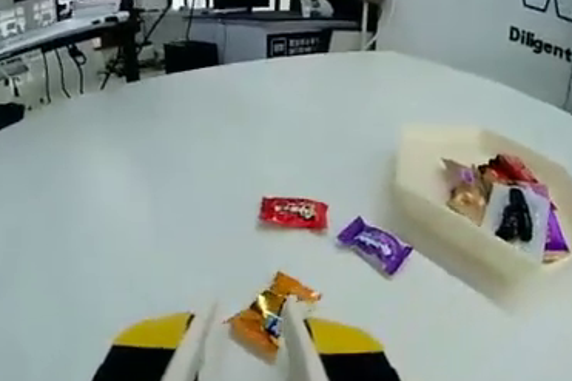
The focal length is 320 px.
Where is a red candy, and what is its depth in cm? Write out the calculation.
Pixel: (278, 210)
Edge pixels: (261, 209), (326, 215)
Apparent size = sqrt((326 - 261)**2 + (215 - 209)**2) = 65 px
True size ~ 4.3 cm
Depth = focal length * true size / apparent size = 320 * 4.3 / 65 = 21.2 cm
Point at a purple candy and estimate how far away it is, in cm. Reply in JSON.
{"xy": [384, 249], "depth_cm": 17.3}
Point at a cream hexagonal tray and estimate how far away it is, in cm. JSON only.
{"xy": [429, 222], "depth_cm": 18.7}
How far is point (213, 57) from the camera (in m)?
2.328
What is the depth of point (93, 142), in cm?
32.8
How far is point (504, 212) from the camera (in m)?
0.171
